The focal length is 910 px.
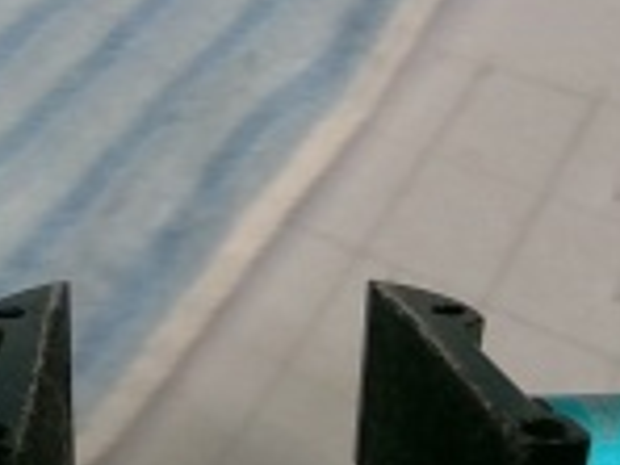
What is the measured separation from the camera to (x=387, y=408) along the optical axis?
0.290 feet

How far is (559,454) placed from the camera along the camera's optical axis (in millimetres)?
67

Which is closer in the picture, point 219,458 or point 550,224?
point 219,458

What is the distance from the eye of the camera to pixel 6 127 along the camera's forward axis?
0.16m

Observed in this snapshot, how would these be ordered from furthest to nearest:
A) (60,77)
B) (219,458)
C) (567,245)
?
(60,77) > (567,245) > (219,458)

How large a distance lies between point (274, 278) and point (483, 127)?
47mm

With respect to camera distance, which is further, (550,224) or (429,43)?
(429,43)

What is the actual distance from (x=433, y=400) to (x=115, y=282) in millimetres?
73

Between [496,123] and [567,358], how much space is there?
46 millimetres

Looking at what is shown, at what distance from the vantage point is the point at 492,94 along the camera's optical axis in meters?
0.17

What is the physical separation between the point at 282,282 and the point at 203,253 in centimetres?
1.4

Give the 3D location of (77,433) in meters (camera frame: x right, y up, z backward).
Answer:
(-0.032, -0.028, -0.123)

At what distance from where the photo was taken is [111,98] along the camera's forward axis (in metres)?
0.17

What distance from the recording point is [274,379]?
0.13 metres

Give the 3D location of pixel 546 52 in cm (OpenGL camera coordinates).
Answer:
(4.0, 3.1, -17.6)

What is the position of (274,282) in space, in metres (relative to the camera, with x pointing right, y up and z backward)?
(-0.006, -0.008, -0.142)

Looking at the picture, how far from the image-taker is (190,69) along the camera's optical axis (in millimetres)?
172

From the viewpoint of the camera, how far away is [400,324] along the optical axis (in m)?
0.09

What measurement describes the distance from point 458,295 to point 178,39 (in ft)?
0.24

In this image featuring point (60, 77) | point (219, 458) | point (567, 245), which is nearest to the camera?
point (219, 458)

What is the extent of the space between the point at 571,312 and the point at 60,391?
8.0 cm

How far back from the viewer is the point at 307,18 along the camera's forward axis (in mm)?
181

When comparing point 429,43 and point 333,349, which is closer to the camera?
point 333,349
